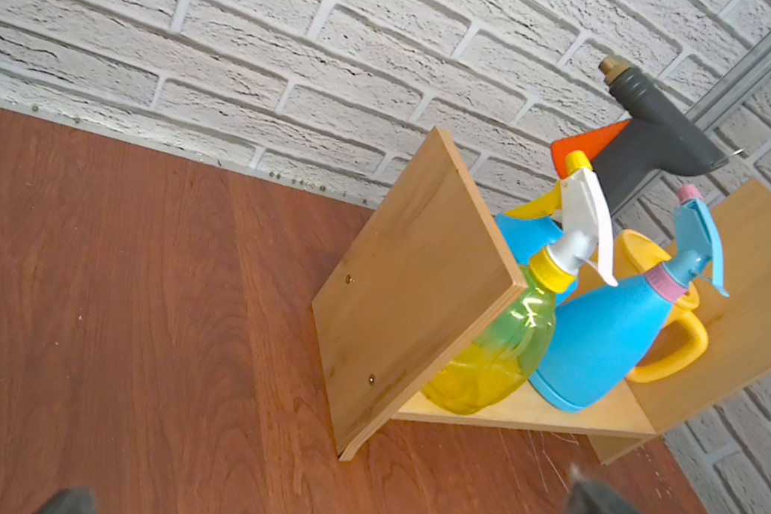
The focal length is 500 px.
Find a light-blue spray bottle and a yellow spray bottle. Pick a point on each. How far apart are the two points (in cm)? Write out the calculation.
Light-blue spray bottle: at (613, 321), depth ≈ 43.0 cm
Yellow spray bottle: at (498, 361), depth ≈ 37.0 cm
Difference across the image ≈ 11.9 cm
Depth difference = 43.0 - 37.0 = 6.0 cm
Distance = √(difference across the image² + depth difference²) = √(11.9² + 6.0²) = 13.3 cm
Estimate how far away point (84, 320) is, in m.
0.39
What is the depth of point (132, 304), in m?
0.42
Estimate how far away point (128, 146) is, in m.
0.54
